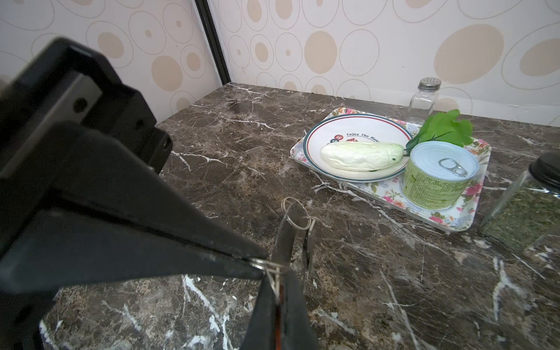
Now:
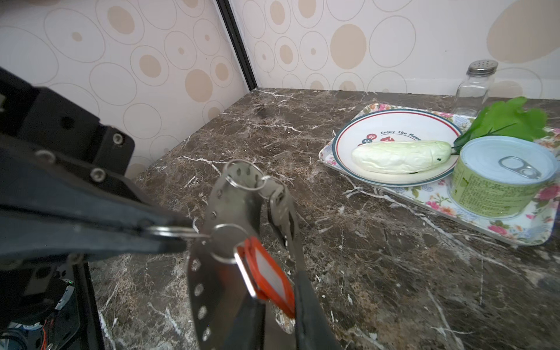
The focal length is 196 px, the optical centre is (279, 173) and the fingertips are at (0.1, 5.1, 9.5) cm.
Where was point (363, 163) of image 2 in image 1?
[330, 160]
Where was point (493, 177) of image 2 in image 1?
[433, 175]
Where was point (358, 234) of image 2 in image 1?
[324, 225]
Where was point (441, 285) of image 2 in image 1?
[392, 267]
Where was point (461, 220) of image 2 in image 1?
[409, 211]
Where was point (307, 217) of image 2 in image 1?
[278, 210]
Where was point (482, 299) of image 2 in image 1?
[422, 277]
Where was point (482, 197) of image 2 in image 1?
[425, 191]
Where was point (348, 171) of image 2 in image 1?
[317, 168]
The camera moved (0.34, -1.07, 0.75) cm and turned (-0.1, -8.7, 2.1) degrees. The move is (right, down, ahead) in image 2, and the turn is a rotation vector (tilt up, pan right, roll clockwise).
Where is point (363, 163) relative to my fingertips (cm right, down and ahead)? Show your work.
In image 1: (330, 160)
Lens distortion: small
With the camera's turn undone = (330, 160) rotated by (0.1, 8.7, -2.1) degrees = (363, 156)
Disparity in y = 156 - 163 = -7 px, too small to triangulate
Depth ~ 31.1 cm
Right of the camera = (x - centre x) * depth / focal length = (363 - 279) * 31.1 / 196 = 13.3 cm
Down from the camera = (y - centre y) * depth / focal length = (163 - 173) * 31.1 / 196 = -1.6 cm
From the fingertips = (right, down, depth) - fingertips = (13.3, -1.6, 31.1) - (0.1, 5.1, 9.5) = (13.2, -6.7, 21.6) cm
Between the fingers? no
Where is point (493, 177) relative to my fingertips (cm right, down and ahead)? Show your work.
In image 1: (433, 175)
Lens distortion: small
With the camera's turn undone = (433, 175) rotated by (0.1, 8.7, -2.1) degrees = (488, 168)
Disparity in y = 168 - 177 = -9 px, too small to triangulate
Depth ~ 21.1 cm
Right of the camera = (x - centre x) * depth / focal length = (493 - 279) * 21.1 / 196 = 23.0 cm
Down from the camera = (y - centre y) * depth / focal length = (177 - 173) * 21.1 / 196 = 0.4 cm
From the fingertips = (right, down, depth) - fingertips = (23.0, 0.4, 21.1) - (0.1, 5.1, 9.5) = (22.9, -4.7, 11.6) cm
Between the fingers? no
